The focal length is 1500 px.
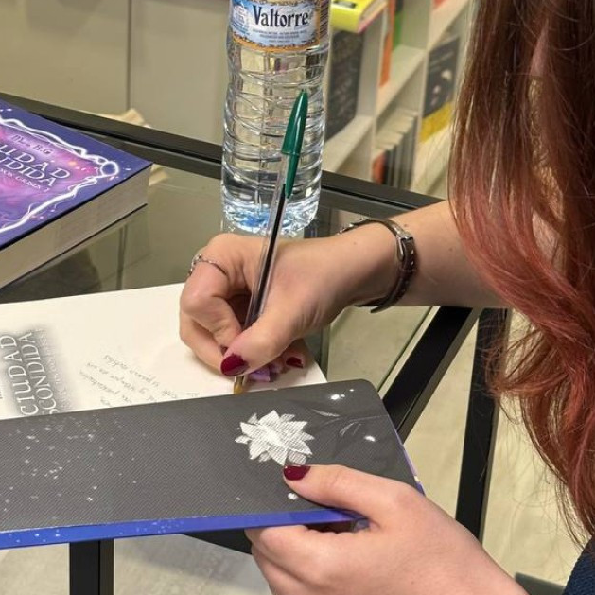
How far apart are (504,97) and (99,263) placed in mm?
403

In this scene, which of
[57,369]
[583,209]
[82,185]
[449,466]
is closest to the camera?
[583,209]

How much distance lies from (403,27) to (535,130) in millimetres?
2224

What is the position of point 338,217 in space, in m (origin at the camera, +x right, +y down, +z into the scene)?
(0.03, -0.07, 1.23)

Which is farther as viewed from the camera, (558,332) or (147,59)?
(147,59)

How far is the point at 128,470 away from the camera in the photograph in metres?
0.85

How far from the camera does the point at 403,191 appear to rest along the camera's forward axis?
1274 millimetres

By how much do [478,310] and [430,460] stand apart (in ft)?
3.50

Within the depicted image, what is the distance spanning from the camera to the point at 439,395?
224cm

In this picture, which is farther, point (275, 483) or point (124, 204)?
point (124, 204)

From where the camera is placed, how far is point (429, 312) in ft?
3.73

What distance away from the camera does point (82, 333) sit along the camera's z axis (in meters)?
1.01

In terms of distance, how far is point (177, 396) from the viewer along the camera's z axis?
945 millimetres

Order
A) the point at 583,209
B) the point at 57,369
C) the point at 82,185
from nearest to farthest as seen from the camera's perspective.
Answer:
the point at 583,209 < the point at 57,369 < the point at 82,185

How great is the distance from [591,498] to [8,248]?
46 cm

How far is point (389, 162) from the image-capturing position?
3.01m

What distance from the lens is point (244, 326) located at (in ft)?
3.34

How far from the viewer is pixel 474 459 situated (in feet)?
4.69

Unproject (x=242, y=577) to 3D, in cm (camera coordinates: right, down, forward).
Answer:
(-7, 38, 204)

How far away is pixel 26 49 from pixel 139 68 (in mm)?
230

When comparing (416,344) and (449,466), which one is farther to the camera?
(449,466)

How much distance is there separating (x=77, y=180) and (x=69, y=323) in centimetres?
19

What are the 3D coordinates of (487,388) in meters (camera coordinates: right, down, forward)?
(0.15, 0.07, 1.22)
